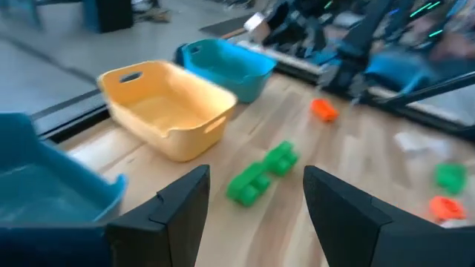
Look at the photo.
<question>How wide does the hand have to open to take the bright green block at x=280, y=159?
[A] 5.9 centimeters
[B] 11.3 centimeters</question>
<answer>[A] 5.9 centimeters</answer>
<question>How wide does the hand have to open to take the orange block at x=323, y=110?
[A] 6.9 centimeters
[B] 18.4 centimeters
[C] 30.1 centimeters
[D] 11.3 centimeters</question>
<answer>[A] 6.9 centimeters</answer>
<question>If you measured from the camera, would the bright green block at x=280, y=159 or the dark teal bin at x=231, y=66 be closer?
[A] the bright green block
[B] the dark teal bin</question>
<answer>[A] the bright green block</answer>
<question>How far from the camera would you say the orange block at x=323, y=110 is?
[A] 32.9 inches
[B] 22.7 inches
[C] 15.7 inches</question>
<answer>[B] 22.7 inches</answer>
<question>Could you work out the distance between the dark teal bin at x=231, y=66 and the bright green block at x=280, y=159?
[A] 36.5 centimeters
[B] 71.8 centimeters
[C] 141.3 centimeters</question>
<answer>[A] 36.5 centimeters</answer>
